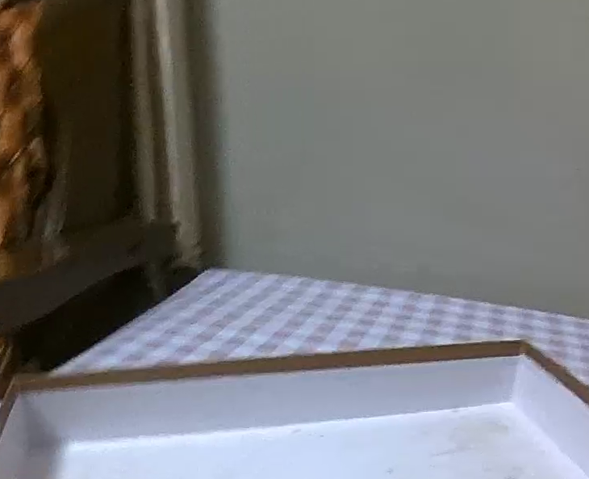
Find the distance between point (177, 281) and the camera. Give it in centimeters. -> 73.1 centimeters
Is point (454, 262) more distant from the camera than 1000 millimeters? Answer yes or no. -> no
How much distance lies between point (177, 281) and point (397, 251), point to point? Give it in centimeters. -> 26.7 centimeters
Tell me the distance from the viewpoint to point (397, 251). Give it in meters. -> 0.684 meters
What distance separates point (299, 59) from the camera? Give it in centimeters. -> 68.7 centimeters
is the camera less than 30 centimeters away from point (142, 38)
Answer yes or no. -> no
